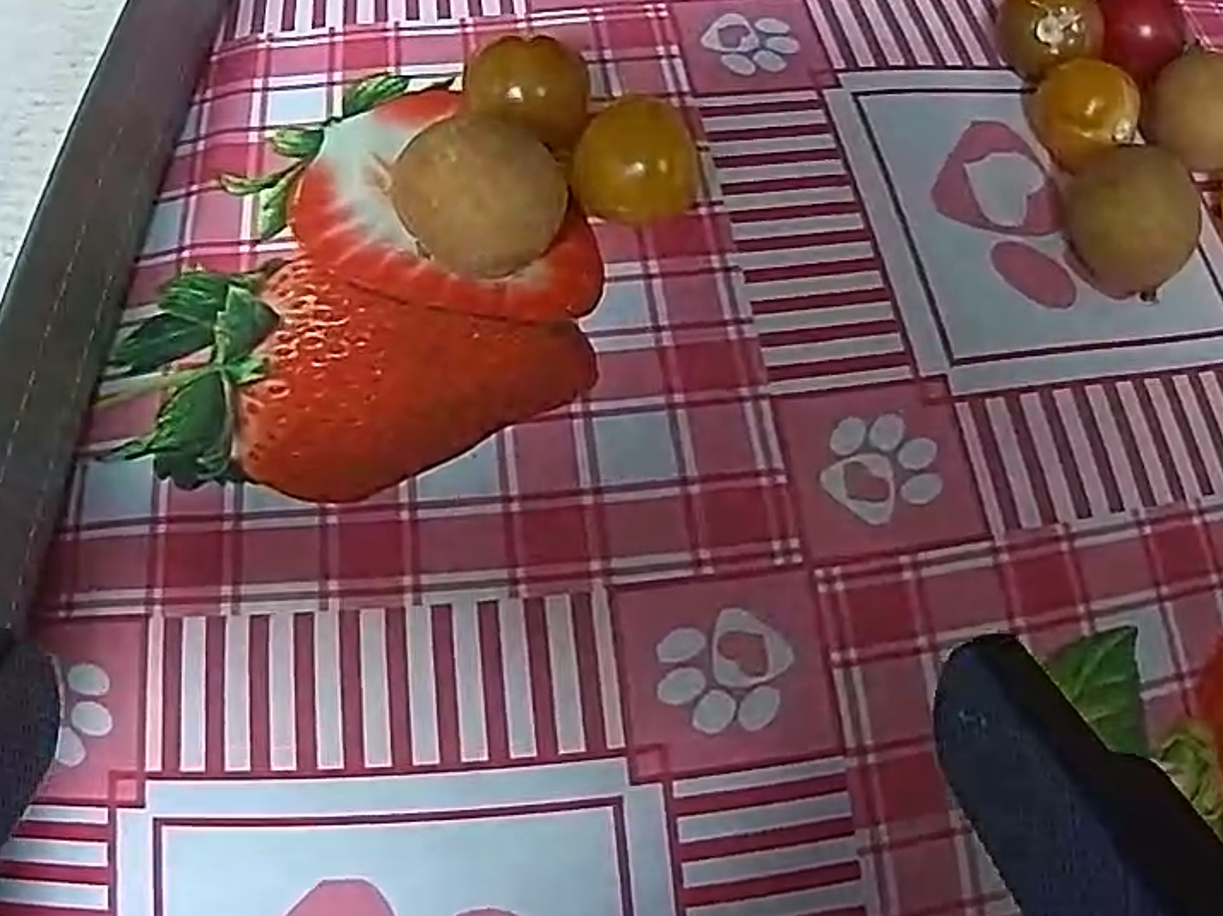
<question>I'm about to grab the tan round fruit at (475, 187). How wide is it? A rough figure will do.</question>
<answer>27 millimeters</answer>
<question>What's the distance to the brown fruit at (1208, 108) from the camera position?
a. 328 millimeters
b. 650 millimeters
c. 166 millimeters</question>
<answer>c</answer>
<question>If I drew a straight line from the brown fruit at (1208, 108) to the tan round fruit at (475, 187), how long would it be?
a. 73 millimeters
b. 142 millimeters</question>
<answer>b</answer>
